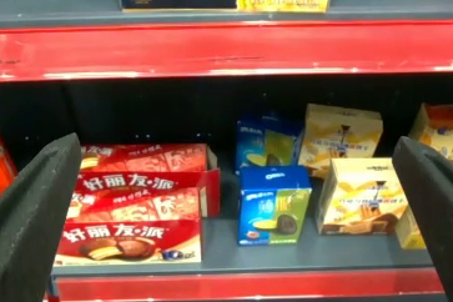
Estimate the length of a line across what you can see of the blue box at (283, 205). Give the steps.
Actual size ≈ 9.7 cm
Endpoints: (241, 205), (307, 205)
Size in pixels = 307 - 241 = 66 px
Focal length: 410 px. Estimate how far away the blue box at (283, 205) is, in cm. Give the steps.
Distance from the camera = focal length * actual size / size in pixels = 410 * 9.7 / 66 = 60.3 cm
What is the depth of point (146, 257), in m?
0.614
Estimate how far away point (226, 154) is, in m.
0.771
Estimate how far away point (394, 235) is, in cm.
67.3
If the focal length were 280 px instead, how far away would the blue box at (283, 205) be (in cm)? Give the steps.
Distance from the camera = focal length * actual size / size in pixels = 280 * 9.7 / 66 = 41.2 cm
